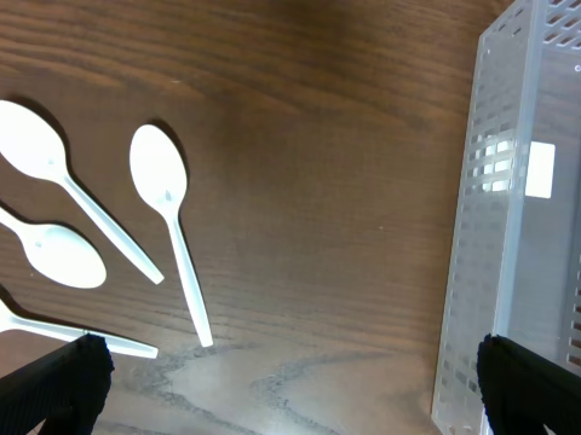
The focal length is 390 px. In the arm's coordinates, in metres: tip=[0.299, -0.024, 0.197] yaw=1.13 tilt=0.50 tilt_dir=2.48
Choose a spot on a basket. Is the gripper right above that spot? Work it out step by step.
Basket: pixel (562, 278)
Spot straight below the gripper: (255, 269)
Error right in the picture ≈ 0.256 m
Error up in the picture ≈ -0.008 m
Picture right, in the arm's axes = (cos(yaw), sin(yaw)) = (cos(1.13), sin(1.13)) = (0.427, 0.904)
Picture up, in the arm's axes = (-sin(yaw), cos(yaw)) = (-0.904, 0.427)
Move = error right × picture right + error up × picture up = 0.256 × (0.427, 0.904) + (-0.008) × (-0.904, 0.427) = (0.117, 0.228) m
Target = tip + move = (0.299, -0.024) + (0.117, 0.228) = (0.416, 0.204) m
Distance to move = √(0.117² + 0.228²) = 0.256 m
Lined up (within 0.02 m)? 0.256 ≥ 0.02, so no
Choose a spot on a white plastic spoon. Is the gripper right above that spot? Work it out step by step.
White plastic spoon: pixel (27, 140)
Spot straight below the gripper: (255, 269)
Error right in the picture ≈ -0.164 m
Error up in the picture ≈ 0.093 m
Picture right, in the arm's axes = (cos(yaw), sin(yaw)) = (cos(1.13), sin(1.13)) = (0.427, 0.904)
Picture up, in the arm's axes = (-sin(yaw), cos(yaw)) = (-0.904, 0.427)
Move = error right × picture right + error up × picture up = -0.164 × (0.427, 0.904) + 0.093 × (-0.904, 0.427) = (-0.154, -0.109) m
Target = tip + move = (0.299, -0.024) + (-0.154, -0.109) = (0.145, -0.133) m
Distance to move = √((-0.154)² + (-0.109)²) = 0.189 m
Lined up (within 0.02 m)? 0.189 ≥ 0.02, so no
